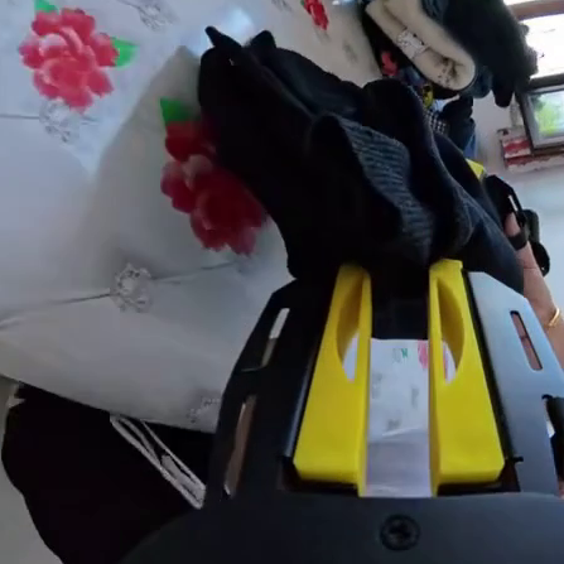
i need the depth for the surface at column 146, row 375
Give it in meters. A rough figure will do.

I'd estimate 0.27 meters.

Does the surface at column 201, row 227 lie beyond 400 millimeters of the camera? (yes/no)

No

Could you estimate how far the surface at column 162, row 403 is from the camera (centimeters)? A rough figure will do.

Its depth is about 27 centimeters.

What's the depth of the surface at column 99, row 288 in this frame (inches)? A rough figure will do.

Its depth is about 10 inches.

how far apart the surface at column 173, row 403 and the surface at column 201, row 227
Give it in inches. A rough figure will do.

It's about 6 inches.

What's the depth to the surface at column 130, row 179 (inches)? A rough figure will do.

I'd say 11 inches.

